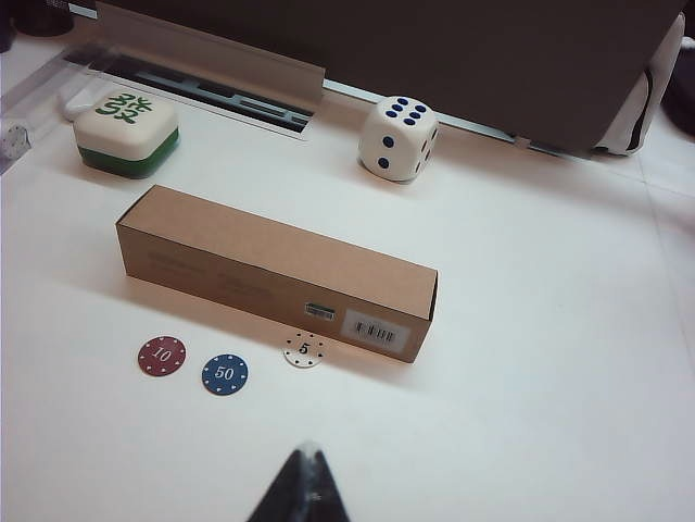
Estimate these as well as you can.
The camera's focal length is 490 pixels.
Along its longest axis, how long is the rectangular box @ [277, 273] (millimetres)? I'd put the rectangular box @ [277, 273] at 290 millimetres.
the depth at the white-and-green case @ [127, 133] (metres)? It's 0.543 metres away.
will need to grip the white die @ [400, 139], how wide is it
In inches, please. It measures about 3.8 inches.
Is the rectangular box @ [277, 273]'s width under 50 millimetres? no
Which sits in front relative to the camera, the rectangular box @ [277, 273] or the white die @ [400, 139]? Should be the rectangular box.
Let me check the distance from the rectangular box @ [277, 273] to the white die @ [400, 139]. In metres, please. Approximately 0.275 metres.
